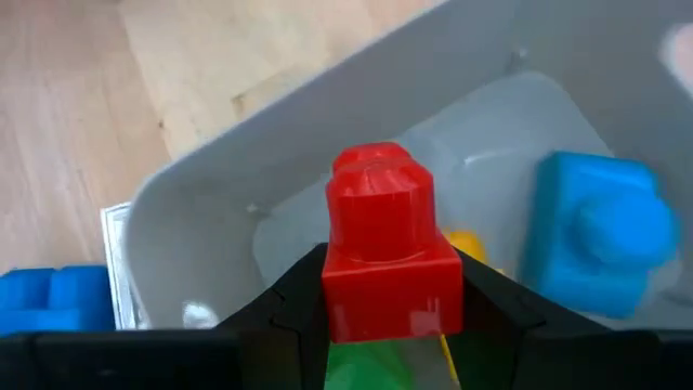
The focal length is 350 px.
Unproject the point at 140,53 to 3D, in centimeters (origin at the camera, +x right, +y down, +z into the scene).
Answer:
(-12.9, -8.9, 21.5)

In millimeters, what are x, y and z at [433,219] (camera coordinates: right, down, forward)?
(22, 6, 88)

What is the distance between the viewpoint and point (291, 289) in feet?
0.239

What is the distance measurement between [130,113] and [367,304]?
8.00 inches

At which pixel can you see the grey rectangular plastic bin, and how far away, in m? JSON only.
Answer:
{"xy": [218, 206], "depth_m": 0.144}

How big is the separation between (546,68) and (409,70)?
83 mm

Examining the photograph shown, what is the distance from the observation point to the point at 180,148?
202mm

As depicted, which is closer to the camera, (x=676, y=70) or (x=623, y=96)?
(x=676, y=70)

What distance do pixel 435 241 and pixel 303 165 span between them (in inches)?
3.26

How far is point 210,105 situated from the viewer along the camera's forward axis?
0.663 ft

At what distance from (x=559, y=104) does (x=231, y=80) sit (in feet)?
0.571

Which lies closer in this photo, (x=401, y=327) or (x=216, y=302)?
(x=401, y=327)

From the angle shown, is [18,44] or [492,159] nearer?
[492,159]

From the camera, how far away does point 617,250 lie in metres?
0.110

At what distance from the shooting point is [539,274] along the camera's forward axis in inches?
5.17

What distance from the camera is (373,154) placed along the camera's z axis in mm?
110

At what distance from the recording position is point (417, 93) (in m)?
0.146

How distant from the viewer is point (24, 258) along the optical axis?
20.9cm
